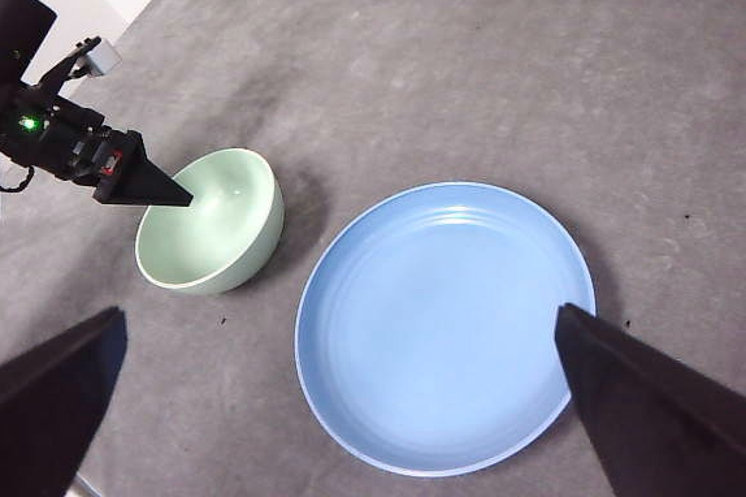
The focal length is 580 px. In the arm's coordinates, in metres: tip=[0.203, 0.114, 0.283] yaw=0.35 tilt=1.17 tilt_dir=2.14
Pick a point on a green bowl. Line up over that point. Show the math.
Green bowl: pixel (202, 249)
Going straight down, the gripper lands: below the picture
Gap right in the picture ≈ -0.261 m
Gap up in the picture ≈ 0.259 m
Picture right, in the arm's axes = (cos(yaw), sin(yaw)) = (cos(0.35), sin(0.35)) = (0.939, 0.343)
Picture up, in the arm's axes = (-sin(yaw), cos(yaw)) = (-0.343, 0.939)
Move = gap right * picture right + gap up * picture up = -0.261 * (0.939, 0.343) + 0.259 * (-0.343, 0.939) = (-0.334, 0.154) m
Target = tip + move = (0.203, 0.114) + (-0.334, 0.154) = (-0.131, 0.268) m
Distance to move = sqrt((-0.334)^2 + 0.154^2) = 0.368 m
Lined up before moving (within 0.02 m)? 0.368 >= 0.02, so no
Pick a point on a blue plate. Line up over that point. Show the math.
Blue plate: pixel (426, 359)
Going straight down, the gripper lands: below the picture
Gap right in the picture ≈ -0.063 m
Gap up in the picture ≈ 0.114 m
Picture right, in the arm's axes = (cos(yaw), sin(yaw)) = (cos(0.35), sin(0.35)) = (0.939, 0.343)
Picture up, in the arm's axes = (-sin(yaw), cos(yaw)) = (-0.343, 0.939)
Move = gap right * picture right + gap up * picture up = -0.063 * (0.939, 0.343) + 0.114 * (-0.343, 0.939) = (-0.098, 0.085) m
Target = tip + move = (0.203, 0.114) + (-0.098, 0.085) = (0.105, 0.199) m
Distance to move = sqrt((-0.098)^2 + 0.085^2) = 0.130 m
Lined up before moving (within 0.02 m)? 0.130 >= 0.02, so no
